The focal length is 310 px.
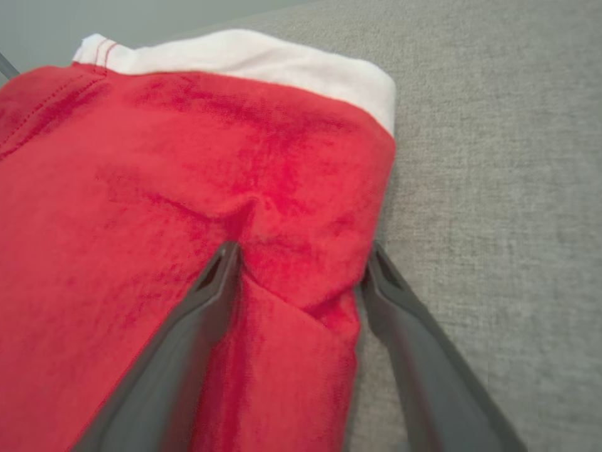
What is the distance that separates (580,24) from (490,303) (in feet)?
0.452

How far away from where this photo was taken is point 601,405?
6.5cm

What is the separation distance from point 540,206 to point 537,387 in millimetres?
49

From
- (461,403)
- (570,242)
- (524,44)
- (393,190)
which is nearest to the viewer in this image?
(461,403)

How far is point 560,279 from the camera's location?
0.260 ft

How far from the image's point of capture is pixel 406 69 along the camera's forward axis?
0.142m

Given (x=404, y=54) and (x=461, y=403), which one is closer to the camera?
(x=461, y=403)

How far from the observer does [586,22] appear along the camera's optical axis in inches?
5.14

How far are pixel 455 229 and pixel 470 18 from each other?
0.422 feet

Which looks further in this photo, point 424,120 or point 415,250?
point 424,120

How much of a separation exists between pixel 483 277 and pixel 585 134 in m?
0.062

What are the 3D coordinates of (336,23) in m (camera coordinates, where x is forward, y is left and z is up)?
(0.197, -0.023, 0.130)

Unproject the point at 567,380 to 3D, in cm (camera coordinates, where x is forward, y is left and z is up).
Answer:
(6.8, -5.9, -3.4)

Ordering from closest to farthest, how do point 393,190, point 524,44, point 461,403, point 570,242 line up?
point 461,403, point 570,242, point 393,190, point 524,44

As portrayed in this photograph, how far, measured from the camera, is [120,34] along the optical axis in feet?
2.162

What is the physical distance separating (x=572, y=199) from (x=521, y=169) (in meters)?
0.016

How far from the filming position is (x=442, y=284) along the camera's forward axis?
8.6cm

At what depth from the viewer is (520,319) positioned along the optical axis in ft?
0.253

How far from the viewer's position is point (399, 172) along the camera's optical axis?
0.362ft

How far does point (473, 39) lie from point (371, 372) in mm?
152

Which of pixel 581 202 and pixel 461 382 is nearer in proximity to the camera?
pixel 461 382

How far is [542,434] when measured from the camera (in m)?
0.065

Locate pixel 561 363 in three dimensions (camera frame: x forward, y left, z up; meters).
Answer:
(0.070, -0.059, -0.031)
